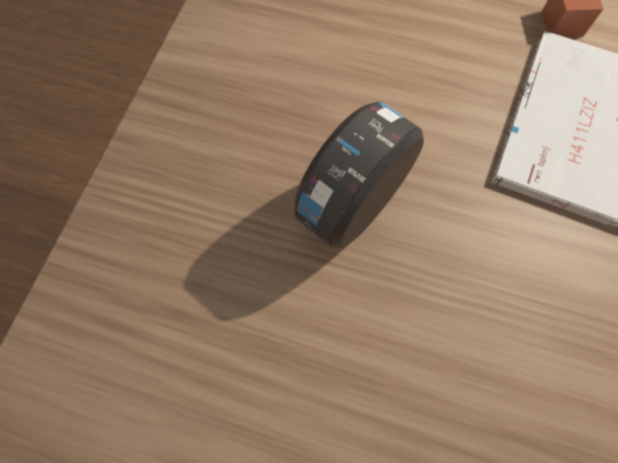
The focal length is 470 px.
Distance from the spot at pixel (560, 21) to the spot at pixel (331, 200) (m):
0.25
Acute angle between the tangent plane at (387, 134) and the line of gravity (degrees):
77
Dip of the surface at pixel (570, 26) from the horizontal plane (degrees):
90
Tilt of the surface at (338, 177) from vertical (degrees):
56
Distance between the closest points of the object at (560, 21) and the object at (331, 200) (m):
0.17
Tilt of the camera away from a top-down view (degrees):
21
